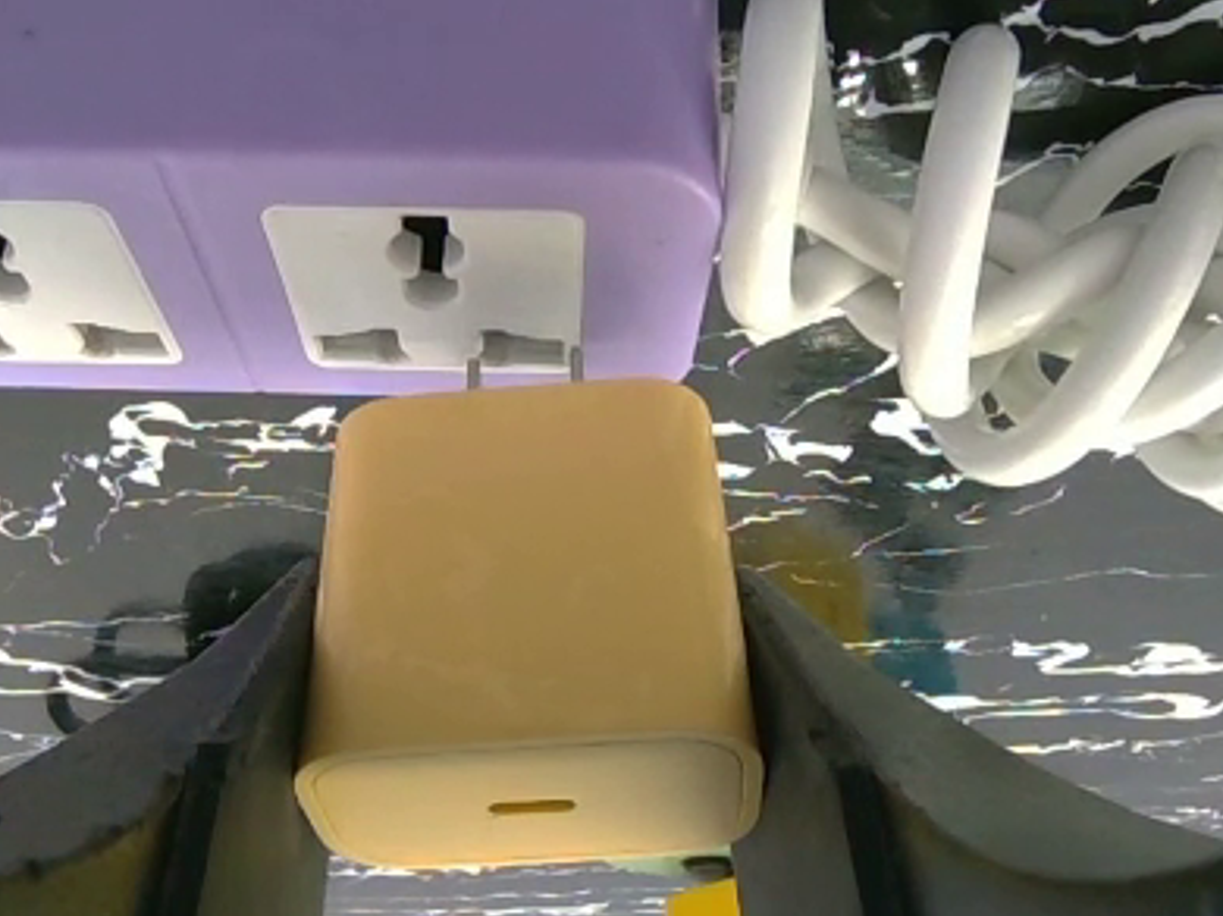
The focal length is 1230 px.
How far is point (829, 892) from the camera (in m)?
0.093
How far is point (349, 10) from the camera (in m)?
0.129
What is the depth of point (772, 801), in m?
0.114
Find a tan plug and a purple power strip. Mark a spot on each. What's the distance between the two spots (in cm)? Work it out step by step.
Tan plug: at (528, 607), depth ≈ 11.7 cm
Purple power strip: at (133, 48), depth ≈ 12.8 cm
Difference in the image plane ≈ 7.0 cm
Depth difference = 12.8 - 11.7 = 1.1 cm
Distance = √(difference in the image plane² + depth difference²) = √(7.0² + 1.1²) = 7.1 cm
